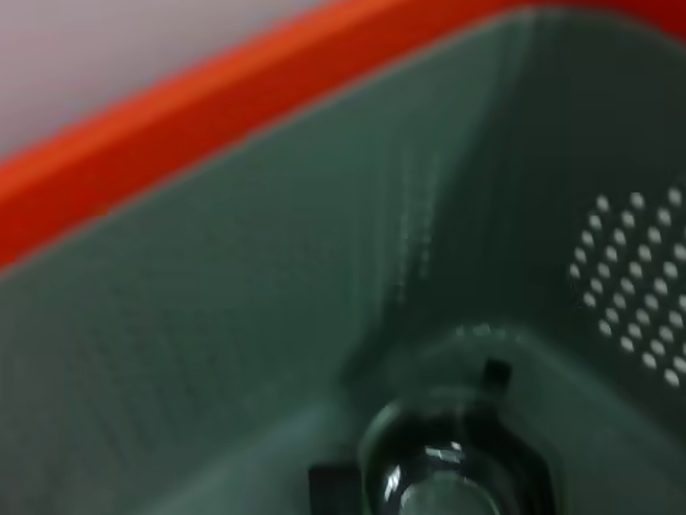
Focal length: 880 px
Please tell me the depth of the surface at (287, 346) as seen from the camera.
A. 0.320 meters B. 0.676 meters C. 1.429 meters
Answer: A.
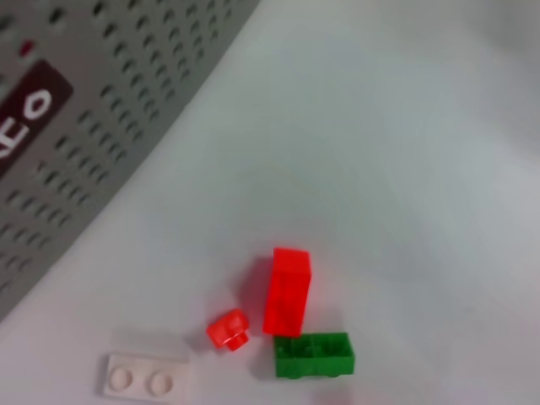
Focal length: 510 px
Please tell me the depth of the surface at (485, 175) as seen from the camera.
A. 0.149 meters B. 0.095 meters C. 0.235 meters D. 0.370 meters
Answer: C.
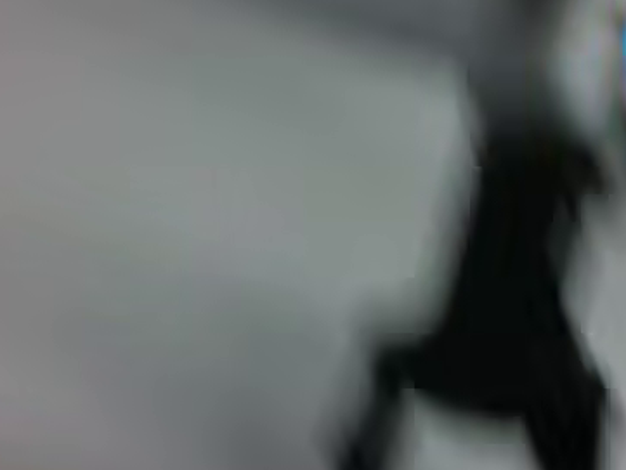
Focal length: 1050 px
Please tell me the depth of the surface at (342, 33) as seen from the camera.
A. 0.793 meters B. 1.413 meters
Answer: A.
